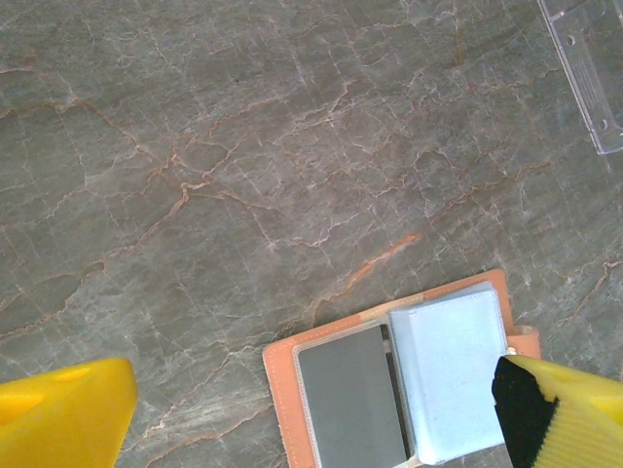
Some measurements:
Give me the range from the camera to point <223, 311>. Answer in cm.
20.3 cm.

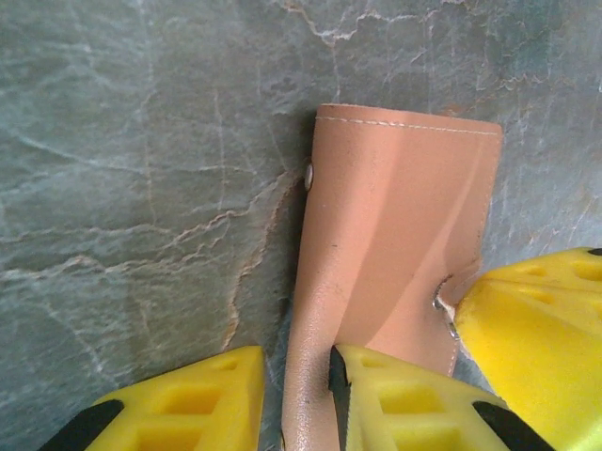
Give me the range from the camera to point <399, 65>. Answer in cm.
9.9 cm.

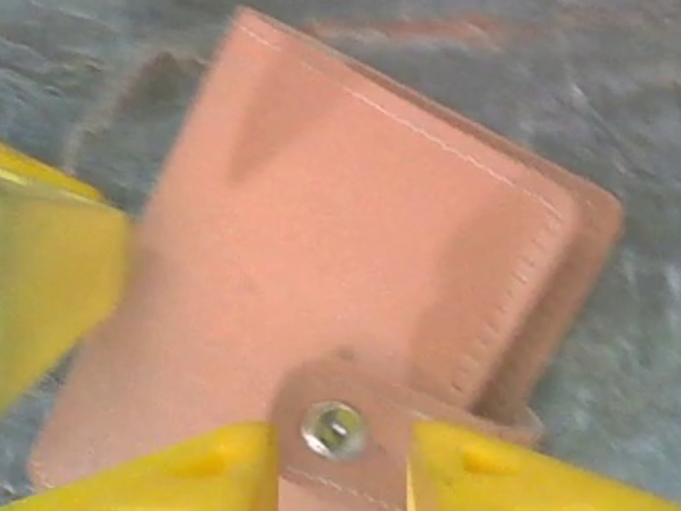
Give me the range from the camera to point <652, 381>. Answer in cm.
14.8 cm.

